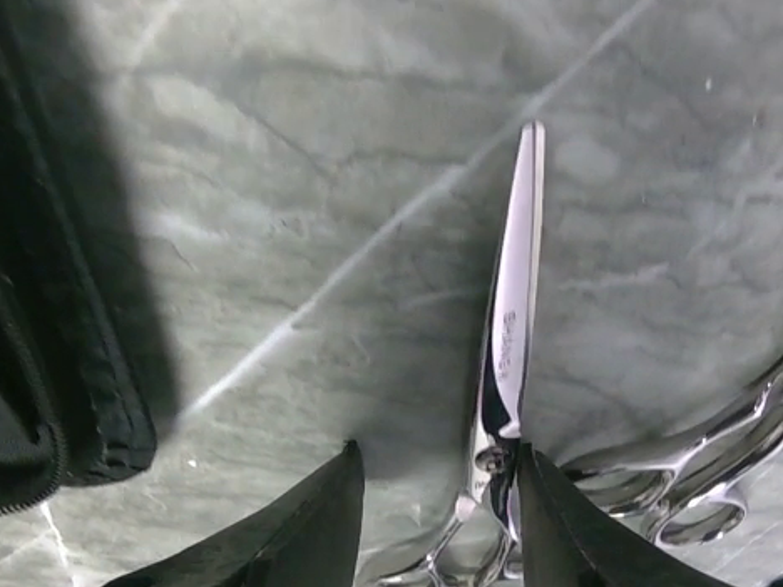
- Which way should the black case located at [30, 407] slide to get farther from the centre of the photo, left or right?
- left
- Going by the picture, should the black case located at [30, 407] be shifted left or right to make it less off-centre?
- right
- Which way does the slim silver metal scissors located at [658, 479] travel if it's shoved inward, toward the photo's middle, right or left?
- left
